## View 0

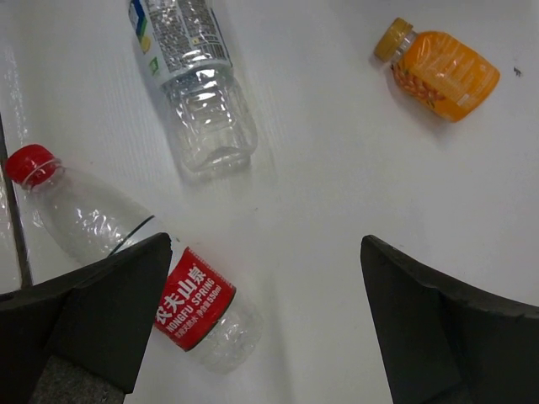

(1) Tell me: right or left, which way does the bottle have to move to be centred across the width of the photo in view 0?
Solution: left
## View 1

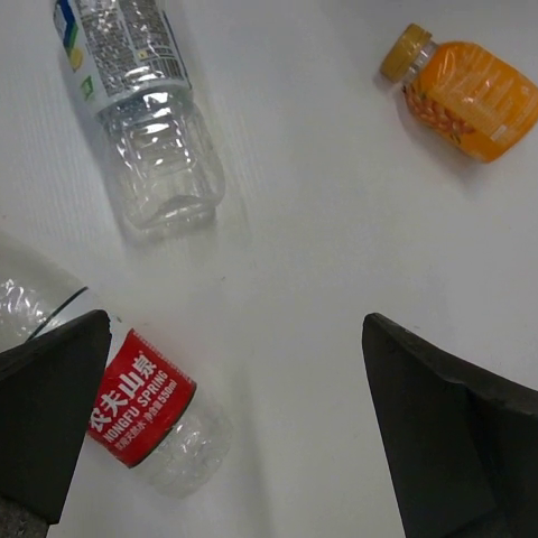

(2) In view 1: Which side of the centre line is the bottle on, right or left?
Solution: right
